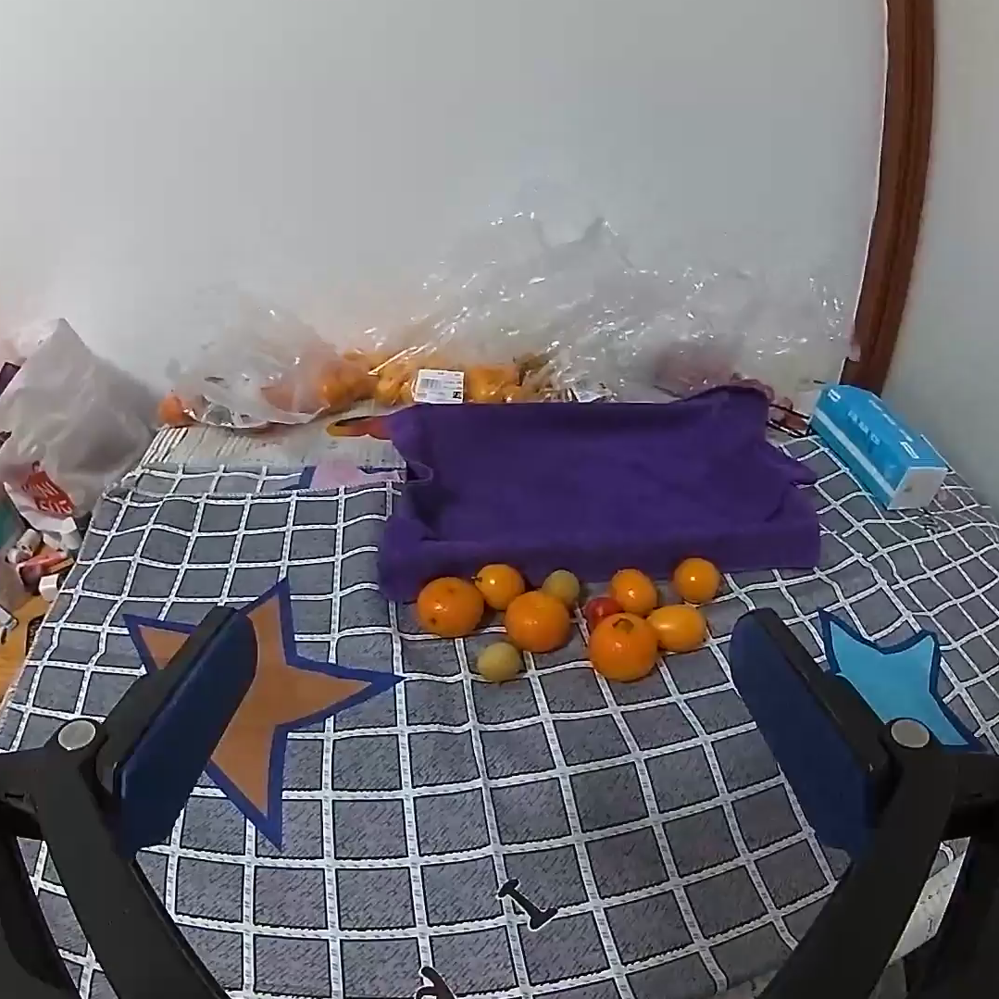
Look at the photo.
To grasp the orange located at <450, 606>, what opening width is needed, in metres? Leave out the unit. 0.042
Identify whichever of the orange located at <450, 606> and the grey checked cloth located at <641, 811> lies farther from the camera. orange
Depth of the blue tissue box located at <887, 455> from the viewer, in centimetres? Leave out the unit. 46.5
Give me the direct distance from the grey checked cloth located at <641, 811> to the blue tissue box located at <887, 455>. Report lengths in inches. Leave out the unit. 16.6
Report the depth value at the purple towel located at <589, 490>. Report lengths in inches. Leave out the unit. 19.5
